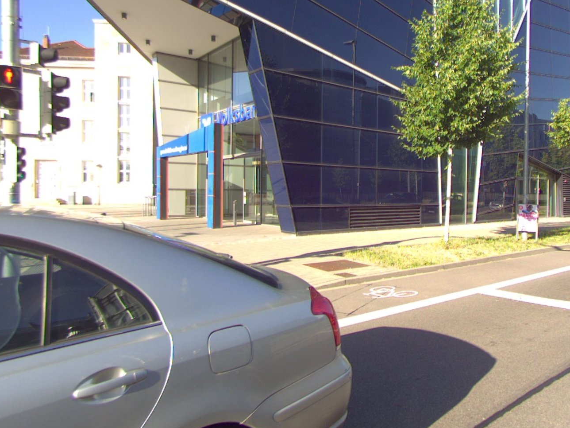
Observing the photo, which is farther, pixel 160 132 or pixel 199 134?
pixel 160 132

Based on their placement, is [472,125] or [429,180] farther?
[429,180]

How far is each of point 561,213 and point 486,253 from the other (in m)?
19.4

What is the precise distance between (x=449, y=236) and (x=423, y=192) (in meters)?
4.22

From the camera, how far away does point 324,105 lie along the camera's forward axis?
1454 cm

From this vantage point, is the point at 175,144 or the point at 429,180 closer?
the point at 429,180

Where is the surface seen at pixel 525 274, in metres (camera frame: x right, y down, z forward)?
(4.77, 1.15, 8.41)

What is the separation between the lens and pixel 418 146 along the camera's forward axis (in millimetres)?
11363

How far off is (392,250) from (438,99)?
3.73 meters

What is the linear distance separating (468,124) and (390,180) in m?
6.95

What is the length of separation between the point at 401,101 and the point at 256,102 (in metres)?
4.60

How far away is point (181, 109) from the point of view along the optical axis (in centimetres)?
2361

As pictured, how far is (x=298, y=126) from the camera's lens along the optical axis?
14.1m

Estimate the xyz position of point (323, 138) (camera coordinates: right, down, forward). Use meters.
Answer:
(1.32, -2.45, 14.60)

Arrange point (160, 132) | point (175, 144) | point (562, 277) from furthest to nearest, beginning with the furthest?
1. point (160, 132)
2. point (175, 144)
3. point (562, 277)

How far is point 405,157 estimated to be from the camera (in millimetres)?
17086

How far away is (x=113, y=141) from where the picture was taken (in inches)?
1551

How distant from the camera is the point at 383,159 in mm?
16296

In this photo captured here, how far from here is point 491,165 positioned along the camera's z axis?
814 inches

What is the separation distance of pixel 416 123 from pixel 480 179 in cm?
1062

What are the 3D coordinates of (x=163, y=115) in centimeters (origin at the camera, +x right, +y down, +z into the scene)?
(-620, -493, 2317)

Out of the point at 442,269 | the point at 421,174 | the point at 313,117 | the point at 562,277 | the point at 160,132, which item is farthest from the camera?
the point at 160,132

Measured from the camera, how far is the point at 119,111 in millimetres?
42982
